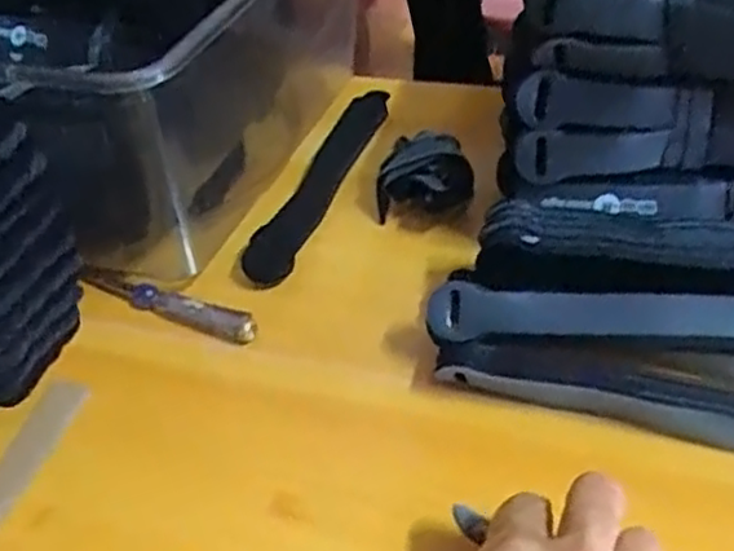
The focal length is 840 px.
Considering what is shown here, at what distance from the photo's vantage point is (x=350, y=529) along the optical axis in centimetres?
35.0

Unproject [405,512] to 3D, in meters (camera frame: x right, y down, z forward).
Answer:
(0.016, 0.101, 0.357)

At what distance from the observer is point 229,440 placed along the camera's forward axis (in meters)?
0.39

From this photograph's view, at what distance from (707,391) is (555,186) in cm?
13.1

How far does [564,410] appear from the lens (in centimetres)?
38.6

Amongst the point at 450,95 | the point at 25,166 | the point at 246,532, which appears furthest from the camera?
the point at 450,95

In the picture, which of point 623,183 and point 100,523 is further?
point 623,183

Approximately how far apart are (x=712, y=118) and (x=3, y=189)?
0.34 m

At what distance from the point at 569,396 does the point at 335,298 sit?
0.14 metres

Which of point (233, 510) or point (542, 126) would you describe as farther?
point (542, 126)

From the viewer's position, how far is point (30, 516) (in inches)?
14.31

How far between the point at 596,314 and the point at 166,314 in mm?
226

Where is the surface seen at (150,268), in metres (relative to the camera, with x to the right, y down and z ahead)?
(-0.128, -0.004, 0.490)

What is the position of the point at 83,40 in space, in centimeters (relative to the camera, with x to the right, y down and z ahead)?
(-20.0, -16.5, 58.9)

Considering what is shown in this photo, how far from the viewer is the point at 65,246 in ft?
1.40

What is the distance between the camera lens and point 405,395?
0.41 m

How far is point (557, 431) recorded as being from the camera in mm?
382

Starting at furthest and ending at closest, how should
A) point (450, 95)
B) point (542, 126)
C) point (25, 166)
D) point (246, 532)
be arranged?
point (450, 95), point (542, 126), point (25, 166), point (246, 532)

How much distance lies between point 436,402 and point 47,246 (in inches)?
8.20

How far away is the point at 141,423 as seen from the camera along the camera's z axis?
0.41 metres

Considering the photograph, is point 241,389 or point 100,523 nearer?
point 100,523

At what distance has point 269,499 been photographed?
35.9cm

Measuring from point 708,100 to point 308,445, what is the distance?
25.2cm
